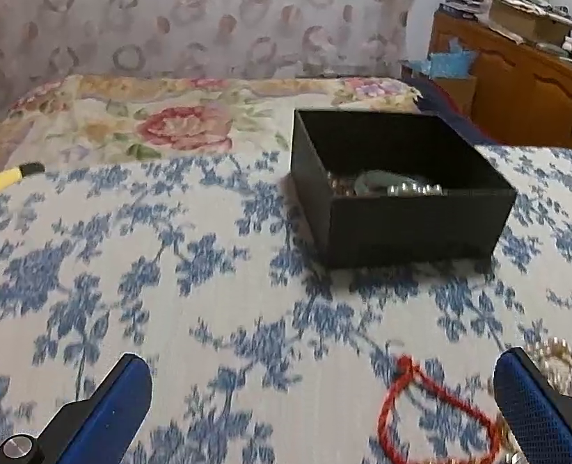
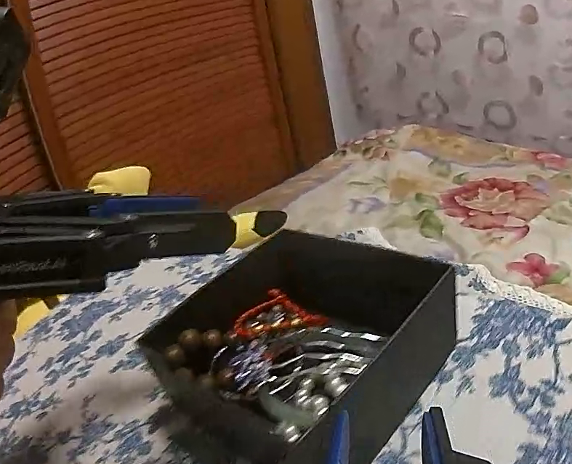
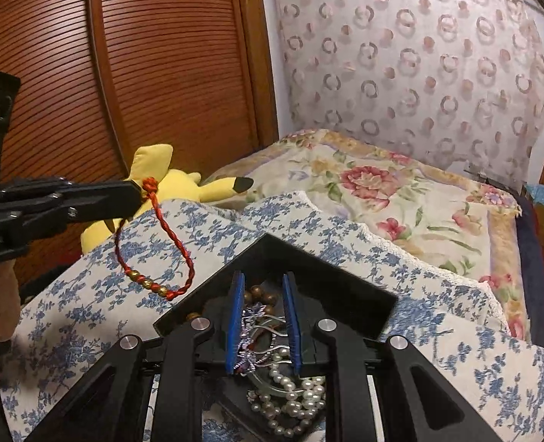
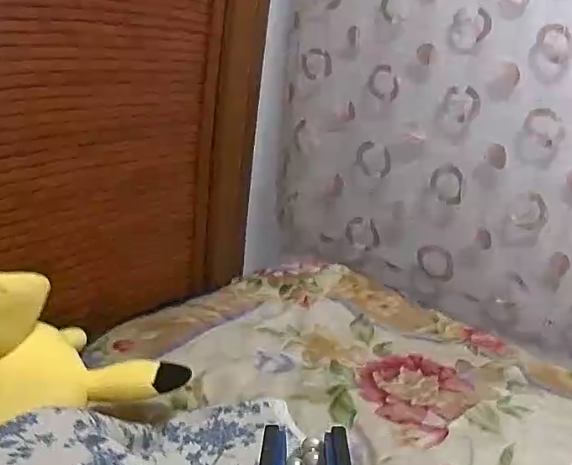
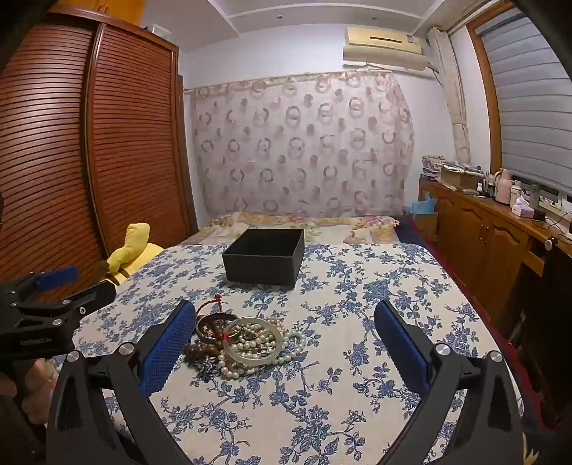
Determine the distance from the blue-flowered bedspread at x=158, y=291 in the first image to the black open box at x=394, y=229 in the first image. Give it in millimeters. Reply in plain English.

About 145mm apart.

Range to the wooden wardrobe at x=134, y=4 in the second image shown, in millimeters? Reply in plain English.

Estimated at 928mm.

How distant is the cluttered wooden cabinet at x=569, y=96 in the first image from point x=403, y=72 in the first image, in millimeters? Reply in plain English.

Roughly 920mm in a straight line.

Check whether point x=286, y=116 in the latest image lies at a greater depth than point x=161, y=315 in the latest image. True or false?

True.

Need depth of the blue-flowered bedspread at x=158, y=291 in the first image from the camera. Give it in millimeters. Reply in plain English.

I'd estimate 243mm.

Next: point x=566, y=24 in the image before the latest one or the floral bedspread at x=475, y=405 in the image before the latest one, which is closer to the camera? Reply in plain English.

The floral bedspread at x=475, y=405 in the image before the latest one sits closer.

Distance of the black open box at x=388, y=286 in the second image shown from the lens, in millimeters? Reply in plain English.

Close to 251mm.

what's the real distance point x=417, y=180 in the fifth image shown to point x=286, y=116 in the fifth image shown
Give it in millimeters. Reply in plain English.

That's roughly 1531mm.

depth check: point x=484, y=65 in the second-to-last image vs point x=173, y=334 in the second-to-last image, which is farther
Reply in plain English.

Point x=484, y=65 in the second-to-last image is more distant.

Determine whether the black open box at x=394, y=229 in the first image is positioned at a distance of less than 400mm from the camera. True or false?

True.

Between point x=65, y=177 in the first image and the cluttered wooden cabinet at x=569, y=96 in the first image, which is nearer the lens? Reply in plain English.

It looks like point x=65, y=177 in the first image is nearer.

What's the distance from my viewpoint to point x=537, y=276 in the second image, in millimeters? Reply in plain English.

Approximately 695mm.

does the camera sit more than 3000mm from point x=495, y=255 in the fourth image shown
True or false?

False.

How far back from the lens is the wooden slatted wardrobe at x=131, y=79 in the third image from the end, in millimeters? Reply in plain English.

Around 605mm.

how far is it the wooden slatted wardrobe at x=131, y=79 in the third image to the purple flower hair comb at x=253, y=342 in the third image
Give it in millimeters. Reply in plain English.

Close to 883mm.

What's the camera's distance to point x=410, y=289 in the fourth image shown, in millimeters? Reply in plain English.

Its depth is about 2118mm.

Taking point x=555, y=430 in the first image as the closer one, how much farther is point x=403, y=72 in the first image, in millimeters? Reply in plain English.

By about 1961mm.

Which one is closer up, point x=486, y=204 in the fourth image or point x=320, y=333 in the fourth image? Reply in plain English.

Point x=320, y=333 in the fourth image is nearer.

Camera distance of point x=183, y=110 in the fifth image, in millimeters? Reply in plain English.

Maybe 1950mm.

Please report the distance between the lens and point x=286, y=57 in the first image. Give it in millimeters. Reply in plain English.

2047mm.

